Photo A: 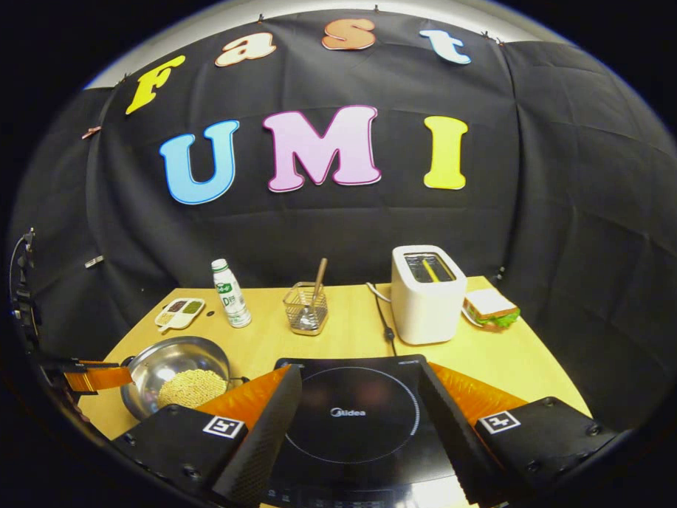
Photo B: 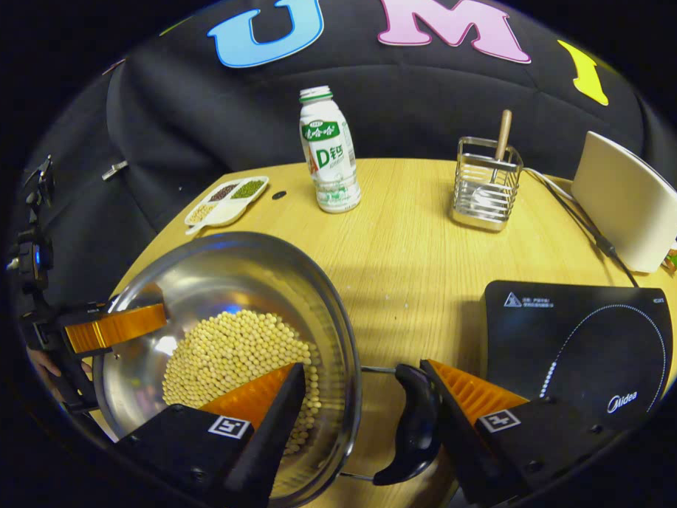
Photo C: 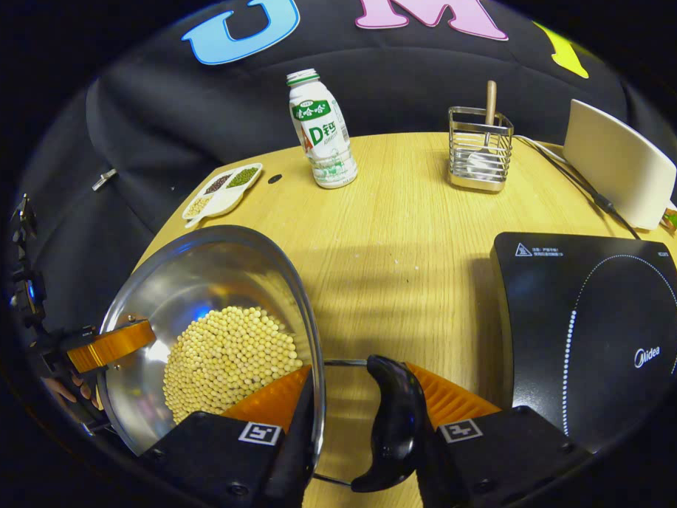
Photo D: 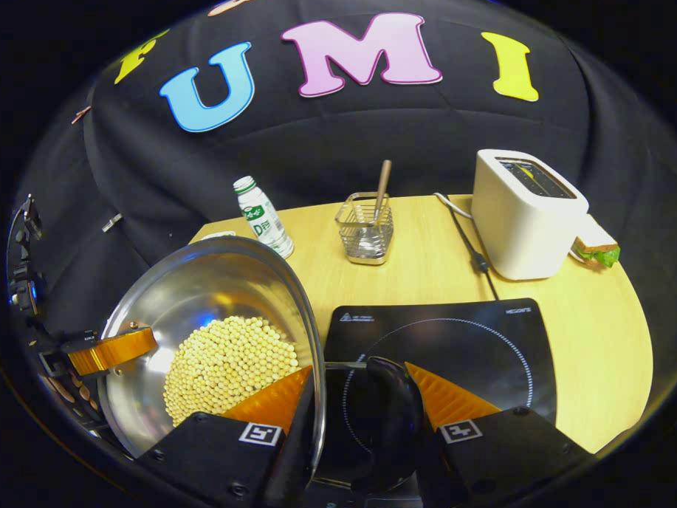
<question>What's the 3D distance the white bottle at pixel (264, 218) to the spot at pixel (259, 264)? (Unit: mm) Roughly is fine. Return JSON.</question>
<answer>{"result_mm": 280}</answer>
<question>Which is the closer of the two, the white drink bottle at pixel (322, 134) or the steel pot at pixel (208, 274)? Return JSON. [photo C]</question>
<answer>{"result": "steel pot"}</answer>
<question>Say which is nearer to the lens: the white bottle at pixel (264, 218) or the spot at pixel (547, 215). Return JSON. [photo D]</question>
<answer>{"result": "spot at pixel (547, 215)"}</answer>
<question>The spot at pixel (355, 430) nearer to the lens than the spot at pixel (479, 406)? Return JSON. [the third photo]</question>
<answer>{"result": false}</answer>
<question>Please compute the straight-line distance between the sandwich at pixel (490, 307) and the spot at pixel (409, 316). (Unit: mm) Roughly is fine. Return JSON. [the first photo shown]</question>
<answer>{"result_mm": 216}</answer>
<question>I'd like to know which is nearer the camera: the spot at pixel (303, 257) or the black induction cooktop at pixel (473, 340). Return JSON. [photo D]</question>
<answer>{"result": "black induction cooktop at pixel (473, 340)"}</answer>
